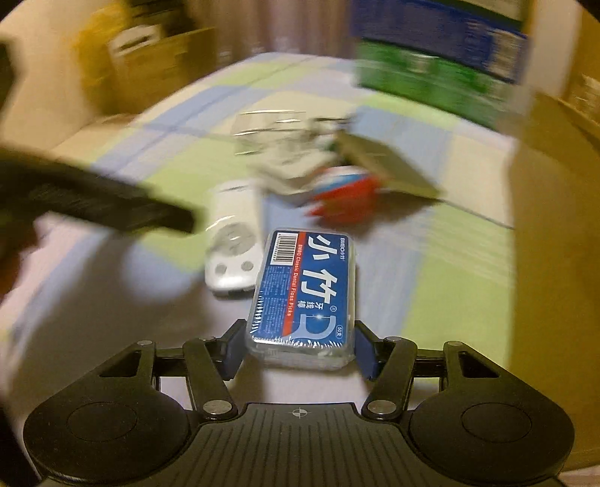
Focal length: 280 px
required jaw opening for the blue floss-pick box:
5 centimeters.
the blue floss-pick box camera depth:
14 centimeters.
